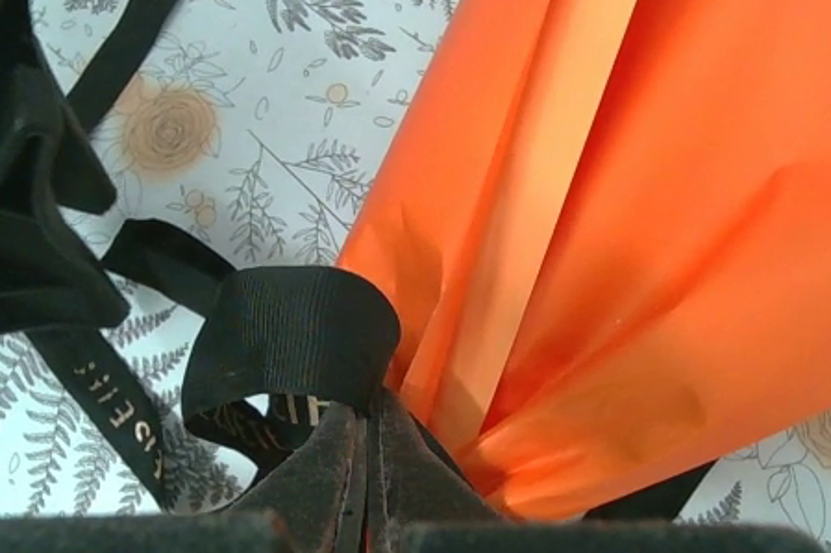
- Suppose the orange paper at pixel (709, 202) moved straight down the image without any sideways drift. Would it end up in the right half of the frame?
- Yes
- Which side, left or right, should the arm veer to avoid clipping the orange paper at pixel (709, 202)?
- Left
